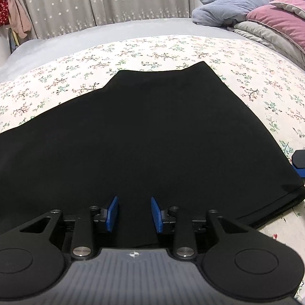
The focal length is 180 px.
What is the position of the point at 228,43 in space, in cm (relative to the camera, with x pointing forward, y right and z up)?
(52.9, 30.8, 42.3)

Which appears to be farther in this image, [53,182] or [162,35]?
[162,35]

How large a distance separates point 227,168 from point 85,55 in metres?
0.487

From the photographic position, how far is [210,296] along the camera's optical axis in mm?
41

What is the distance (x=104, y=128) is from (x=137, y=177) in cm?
8.2

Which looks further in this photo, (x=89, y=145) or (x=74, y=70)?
(x=74, y=70)

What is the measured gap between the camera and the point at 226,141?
0.191 m

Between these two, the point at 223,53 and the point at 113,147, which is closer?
the point at 113,147

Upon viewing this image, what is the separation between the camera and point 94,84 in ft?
1.009

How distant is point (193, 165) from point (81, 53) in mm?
509

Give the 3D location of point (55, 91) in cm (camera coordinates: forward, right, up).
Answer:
(30.9, -20.0, 13.3)

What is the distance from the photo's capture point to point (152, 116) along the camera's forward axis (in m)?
0.219

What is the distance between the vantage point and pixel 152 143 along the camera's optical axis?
0.618ft

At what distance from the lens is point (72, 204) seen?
0.136 m

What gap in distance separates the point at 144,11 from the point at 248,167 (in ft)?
7.804

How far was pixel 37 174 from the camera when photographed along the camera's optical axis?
6.38 inches

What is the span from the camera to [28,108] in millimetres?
279
